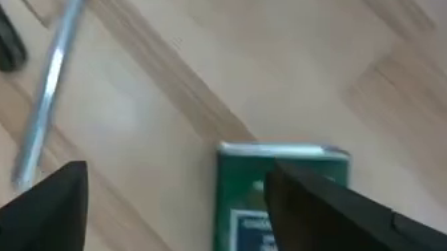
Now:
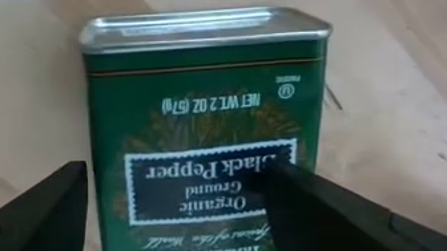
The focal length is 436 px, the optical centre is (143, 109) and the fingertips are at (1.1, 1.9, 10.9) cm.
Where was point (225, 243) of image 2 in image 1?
out of view
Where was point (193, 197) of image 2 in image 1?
[268, 242]
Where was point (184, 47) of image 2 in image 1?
[272, 156]
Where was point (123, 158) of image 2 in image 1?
[230, 212]
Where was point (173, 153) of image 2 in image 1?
[259, 212]
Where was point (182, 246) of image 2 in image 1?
out of view
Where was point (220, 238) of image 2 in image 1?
out of view
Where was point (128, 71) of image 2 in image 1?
[240, 164]
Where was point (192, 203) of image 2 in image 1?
[268, 246]
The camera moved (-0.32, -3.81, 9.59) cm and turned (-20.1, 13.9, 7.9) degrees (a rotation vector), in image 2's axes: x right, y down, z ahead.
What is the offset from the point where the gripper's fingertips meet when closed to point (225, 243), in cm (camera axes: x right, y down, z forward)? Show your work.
Same point in image 1: out of view, so can't triangulate
Depth by eye ≈ 11.5 cm
Right of the camera = (x − centre x) × depth ÷ focal length = (225 − 143) × 11.5 ÷ 436 = 2.2 cm
Down from the camera = (y − centre y) × depth ÷ focal length = (243 − 109) × 11.5 ÷ 436 = 3.5 cm
Offset = (right, down, depth) − fingertips = (2.2, 3.5, 11.5) − (1.1, 1.9, 10.9) = (1.1, 1.6, 0.6) cm
Between the fingers? no
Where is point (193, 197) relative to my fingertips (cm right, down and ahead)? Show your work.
Same point in image 1: (268, 242)
Lens distortion: small
With the camera's turn undone = (268, 242) rotated by (20.1, -13.9, -7.9) degrees = (161, 73)
Shift in y = 73 − 197 = -124 px
Pixels from centre = 73 − 109 = -36 px
Depth = (focal length × move down − pixels from centre × move ahead) ÷ shift = (436 × (-3.81) − (-36) × 9.59) ÷ (-124) = (-1661.16 − (-345.24)) ÷ (-124) = -1315.92 ÷ (-124) = 10.6 cm
Right of the camera = (x − centre x) × depth ÷ focal length = (193 − 143) × 10.6 ÷ 436 = 1.2 cm
Down from the camera = (y − centre y) × depth ÷ focal length = (197 − 109) × 10.6 ÷ 436 = 2.1 cm
Offset = (right, down, depth) − fingertips = (1.2, 2.1, 10.6) − (1.1, 1.9, 10.9) = (0.1, 0.2, -0.3) cm
Between the fingers? yes
